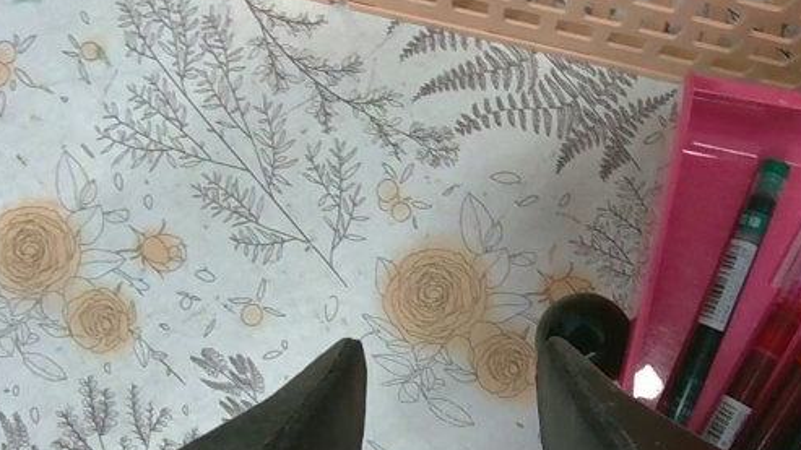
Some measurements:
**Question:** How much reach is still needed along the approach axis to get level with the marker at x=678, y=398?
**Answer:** ~3.2 cm

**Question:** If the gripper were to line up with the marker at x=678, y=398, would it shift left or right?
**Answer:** right

